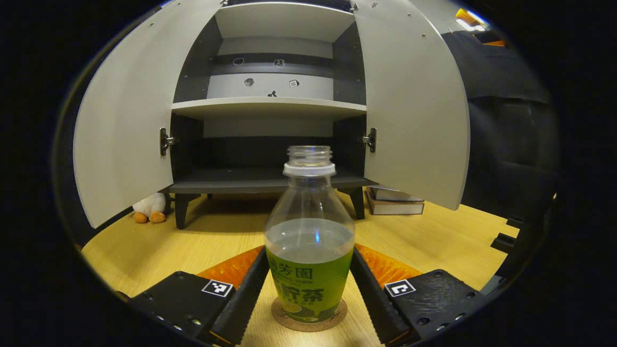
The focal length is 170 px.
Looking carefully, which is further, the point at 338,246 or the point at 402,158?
the point at 402,158

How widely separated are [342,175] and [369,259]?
31.7 cm

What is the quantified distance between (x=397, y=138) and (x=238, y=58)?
0.63 metres

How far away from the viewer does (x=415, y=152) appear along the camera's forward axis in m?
0.25

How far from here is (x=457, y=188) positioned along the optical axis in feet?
0.56

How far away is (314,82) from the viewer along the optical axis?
578 millimetres

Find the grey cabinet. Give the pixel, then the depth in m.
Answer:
(269, 106), 0.345 m

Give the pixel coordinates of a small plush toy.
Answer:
(148, 210)

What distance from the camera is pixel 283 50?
1.663 ft

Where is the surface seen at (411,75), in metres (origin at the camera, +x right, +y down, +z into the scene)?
(0.180, -0.198, 0.214)

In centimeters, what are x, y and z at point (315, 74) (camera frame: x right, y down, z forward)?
(2.5, -43.9, 56.9)

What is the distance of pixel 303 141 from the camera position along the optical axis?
0.60 m

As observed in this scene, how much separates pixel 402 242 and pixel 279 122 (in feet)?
1.78

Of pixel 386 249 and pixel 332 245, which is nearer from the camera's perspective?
pixel 332 245

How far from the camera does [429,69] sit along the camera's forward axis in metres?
0.17

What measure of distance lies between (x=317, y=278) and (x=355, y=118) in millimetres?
433

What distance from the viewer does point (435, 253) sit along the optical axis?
0.837ft

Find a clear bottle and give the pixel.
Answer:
(309, 245)

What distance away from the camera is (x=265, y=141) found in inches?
22.31

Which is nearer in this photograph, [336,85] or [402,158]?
[402,158]

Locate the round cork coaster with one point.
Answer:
[310,326]
